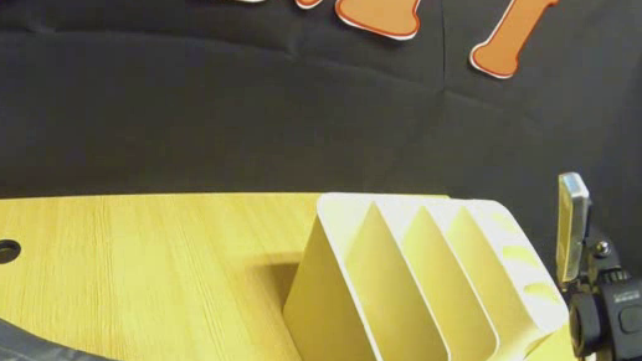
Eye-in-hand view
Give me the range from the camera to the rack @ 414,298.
around 38.3 cm

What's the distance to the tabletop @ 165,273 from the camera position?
around 49.2 cm

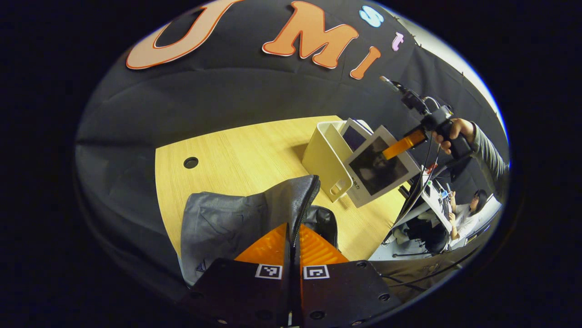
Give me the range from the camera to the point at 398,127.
around 107.0 cm

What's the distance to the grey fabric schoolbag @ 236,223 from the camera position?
around 31.9 cm

